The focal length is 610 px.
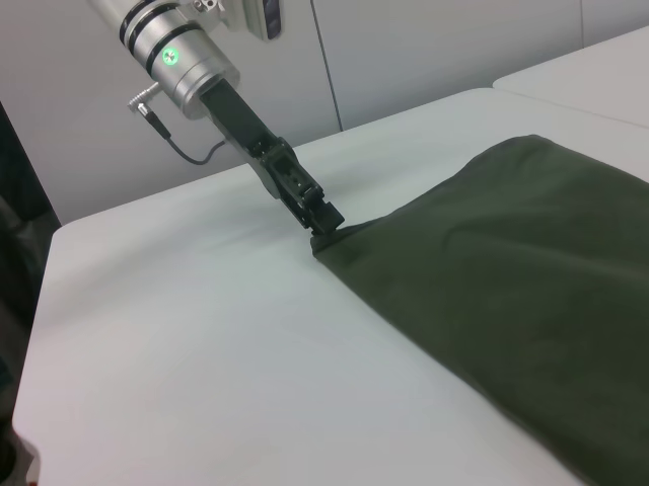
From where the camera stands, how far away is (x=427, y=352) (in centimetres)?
37.0

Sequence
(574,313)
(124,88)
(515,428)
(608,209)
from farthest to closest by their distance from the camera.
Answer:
(124,88) → (608,209) → (574,313) → (515,428)

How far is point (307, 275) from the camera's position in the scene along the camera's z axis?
49.7 centimetres

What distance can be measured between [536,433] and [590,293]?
0.396 ft

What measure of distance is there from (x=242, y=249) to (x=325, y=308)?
5.93 inches

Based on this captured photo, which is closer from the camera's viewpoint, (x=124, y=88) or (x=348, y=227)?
(x=348, y=227)

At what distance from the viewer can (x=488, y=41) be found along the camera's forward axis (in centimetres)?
87.5

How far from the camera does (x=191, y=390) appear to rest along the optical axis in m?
0.400

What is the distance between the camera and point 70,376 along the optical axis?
0.448 metres

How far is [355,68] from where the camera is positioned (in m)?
0.839

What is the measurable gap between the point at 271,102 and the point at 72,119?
24.8 centimetres

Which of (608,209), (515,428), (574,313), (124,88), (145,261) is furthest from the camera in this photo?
(124,88)

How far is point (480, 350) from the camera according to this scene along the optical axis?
0.357 m

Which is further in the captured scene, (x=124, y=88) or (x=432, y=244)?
(x=124, y=88)

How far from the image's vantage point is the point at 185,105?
0.484 m

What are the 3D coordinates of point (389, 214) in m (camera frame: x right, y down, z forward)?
(0.053, -0.028, 0.549)

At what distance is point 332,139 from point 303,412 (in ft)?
1.675

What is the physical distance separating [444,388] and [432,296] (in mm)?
87

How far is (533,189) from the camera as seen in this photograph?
1.674ft

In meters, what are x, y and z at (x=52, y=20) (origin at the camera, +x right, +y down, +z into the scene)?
(-0.317, -0.256, 0.707)

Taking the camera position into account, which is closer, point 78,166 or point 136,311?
point 136,311

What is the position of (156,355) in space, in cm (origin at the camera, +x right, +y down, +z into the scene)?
(-12.5, 8.0, 44.5)

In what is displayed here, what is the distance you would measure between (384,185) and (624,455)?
0.391 meters
